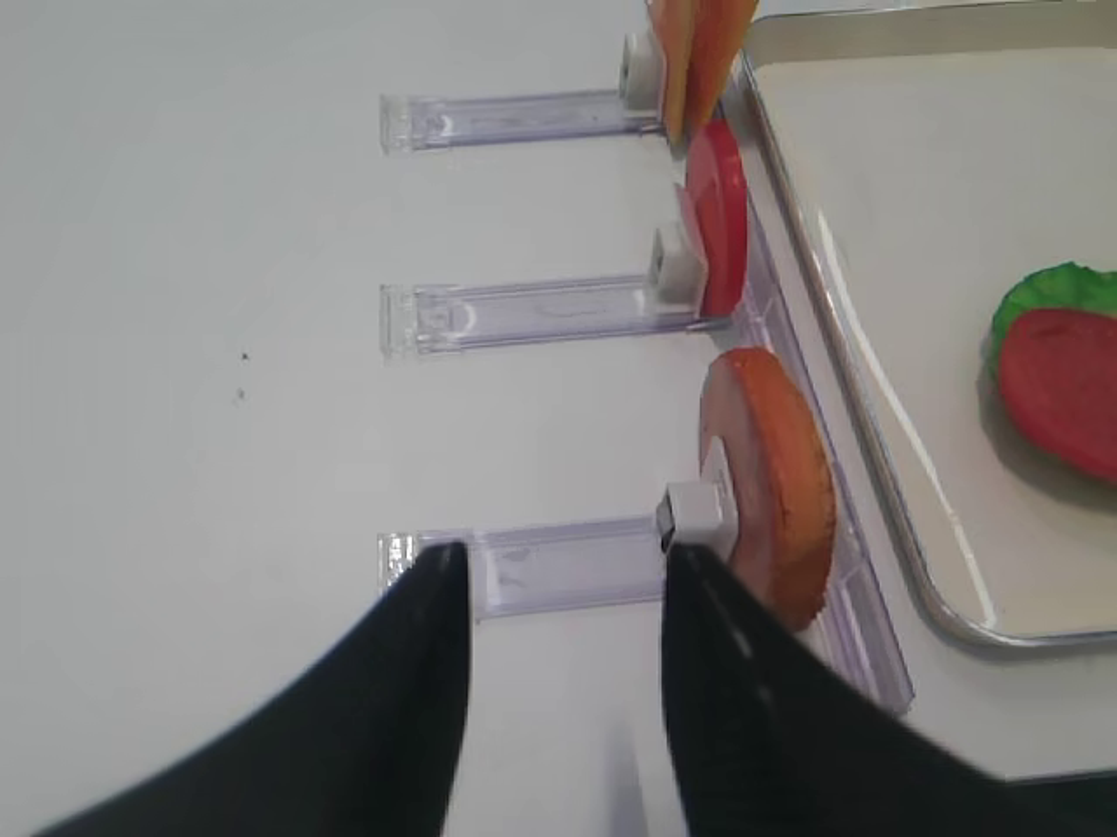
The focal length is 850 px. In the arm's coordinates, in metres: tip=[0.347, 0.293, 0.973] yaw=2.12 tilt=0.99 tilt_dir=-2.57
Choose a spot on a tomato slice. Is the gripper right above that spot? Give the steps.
Tomato slice: at (716, 194)
Where the gripper would land: (584, 811)
Gap right in the picture ~ 0.060 m
Gap up in the picture ~ 0.211 m
Picture right, in the arm's axes = (cos(yaw), sin(yaw)) = (cos(2.12), sin(2.12)) = (-0.522, 0.853)
Picture up, in the arm's axes = (-sin(yaw), cos(yaw)) = (-0.853, -0.522)
Move = gap right * picture right + gap up * picture up = 0.060 * (-0.522, 0.853) + 0.211 * (-0.853, -0.522) = (-0.211, -0.059) m
Goal = tip + move = (0.347, 0.293) + (-0.211, -0.059) = (0.136, 0.234) m
Length of the move = sqrt((-0.211)**2 + (-0.059)**2) = 0.219 m
Lined up (within 0.02 m)? 0.219 >= 0.02, so no
